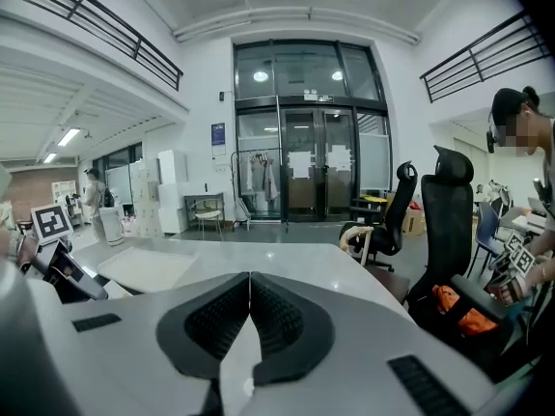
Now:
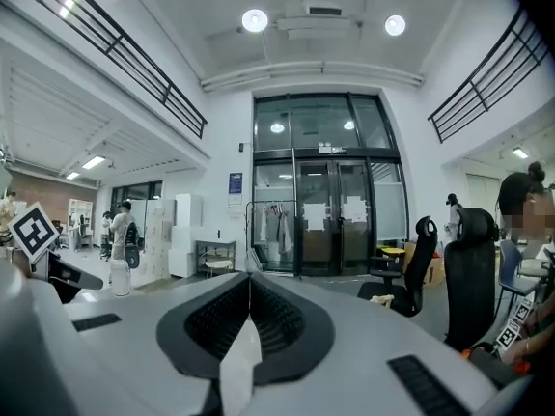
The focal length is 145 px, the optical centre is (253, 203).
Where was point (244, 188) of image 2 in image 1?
[228, 139]
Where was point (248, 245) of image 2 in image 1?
[236, 196]
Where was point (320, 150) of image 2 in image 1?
[306, 97]
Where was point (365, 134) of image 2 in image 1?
[353, 85]
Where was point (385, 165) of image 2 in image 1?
[373, 118]
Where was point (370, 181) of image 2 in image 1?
[355, 131]
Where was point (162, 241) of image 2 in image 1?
[151, 202]
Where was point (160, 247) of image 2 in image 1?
[150, 208]
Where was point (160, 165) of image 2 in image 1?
[138, 126]
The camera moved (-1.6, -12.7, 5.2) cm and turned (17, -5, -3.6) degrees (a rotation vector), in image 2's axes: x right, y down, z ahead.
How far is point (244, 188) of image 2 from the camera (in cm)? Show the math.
Same point in image 1: (228, 139)
Lens distortion: small
Corrected for the turn = (228, 139) rotated by (-17, 5, 3.6) degrees = (245, 185)
Shift in y = 185 − 188 = -3 px, too small to triangulate
Depth ≈ 288.9 cm
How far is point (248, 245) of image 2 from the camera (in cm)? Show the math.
Same point in image 1: (236, 196)
Lens distortion: small
Corrected for the turn = (236, 196) rotated by (-17, 5, 3.6) degrees = (248, 239)
Shift in y = 239 − 245 = -6 px, too small to triangulate
Depth ≈ 277.6 cm
